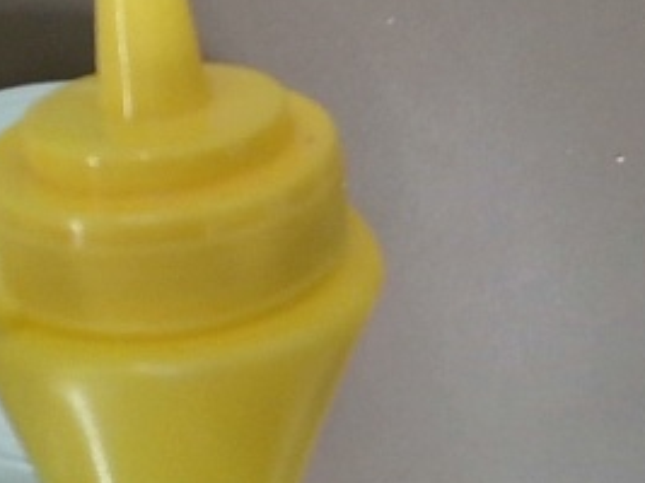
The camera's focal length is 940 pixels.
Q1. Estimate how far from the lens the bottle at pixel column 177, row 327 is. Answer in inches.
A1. ~5.5 inches

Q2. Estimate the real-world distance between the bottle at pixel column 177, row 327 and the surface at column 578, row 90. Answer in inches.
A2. ~10.5 inches

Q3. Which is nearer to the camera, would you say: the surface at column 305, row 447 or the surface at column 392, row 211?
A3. the surface at column 305, row 447

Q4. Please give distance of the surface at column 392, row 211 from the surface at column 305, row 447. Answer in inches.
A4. ~8.7 inches

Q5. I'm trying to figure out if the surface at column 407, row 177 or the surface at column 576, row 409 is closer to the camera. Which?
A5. the surface at column 407, row 177

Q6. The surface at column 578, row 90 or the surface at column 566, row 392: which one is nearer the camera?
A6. the surface at column 578, row 90

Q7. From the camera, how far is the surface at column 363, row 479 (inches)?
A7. ~18.0 inches

